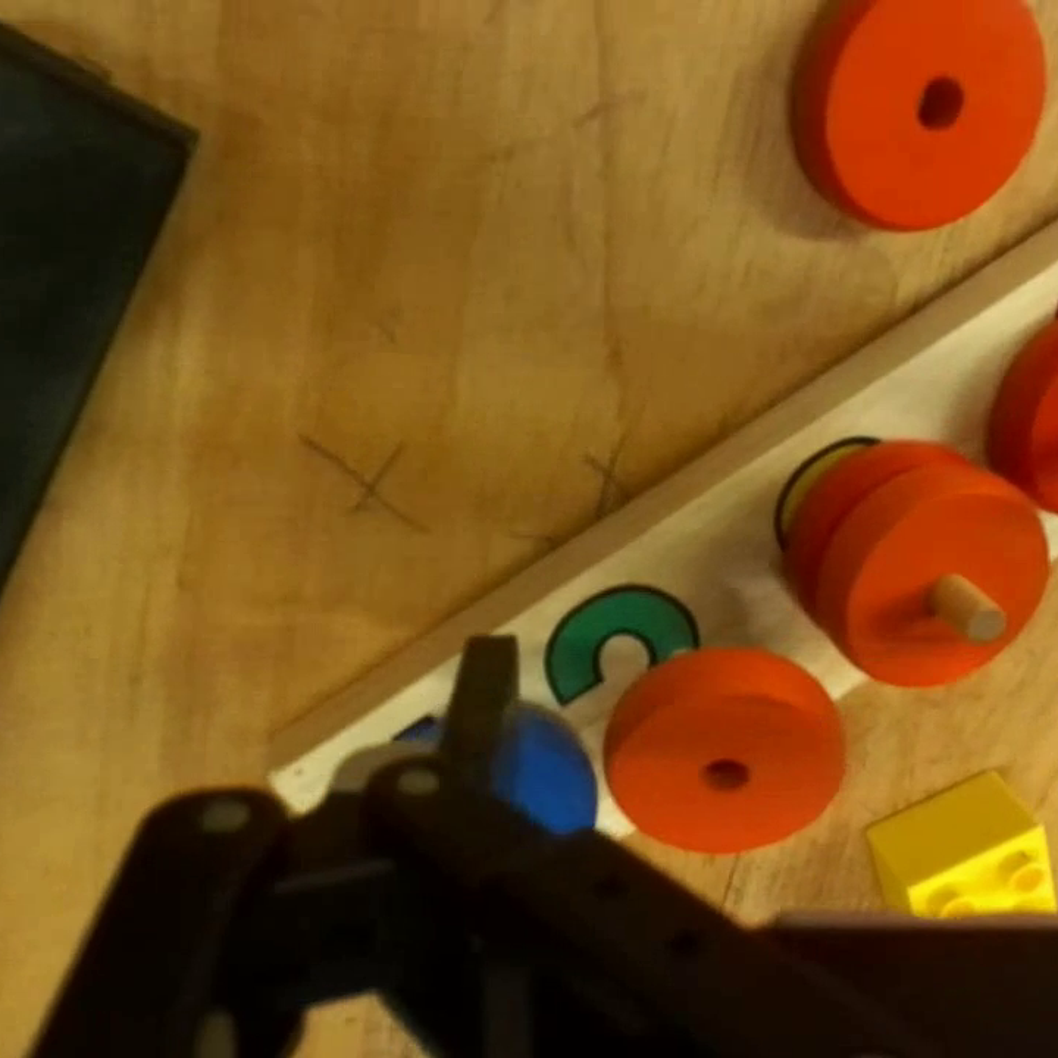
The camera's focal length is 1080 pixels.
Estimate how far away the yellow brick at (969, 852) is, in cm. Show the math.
True size ≈ 3.5 cm
Edge pixels: (875, 873), (1044, 836)
Apparent size = √((1044 - 875)² + (873 - 836)²) = 173 px
Depth = focal length × true size / apparent size = 1080 × 3.5 / 173 = 21.8 cm
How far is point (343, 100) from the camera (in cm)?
14.3
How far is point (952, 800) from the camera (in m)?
0.233
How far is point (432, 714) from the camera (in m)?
0.177
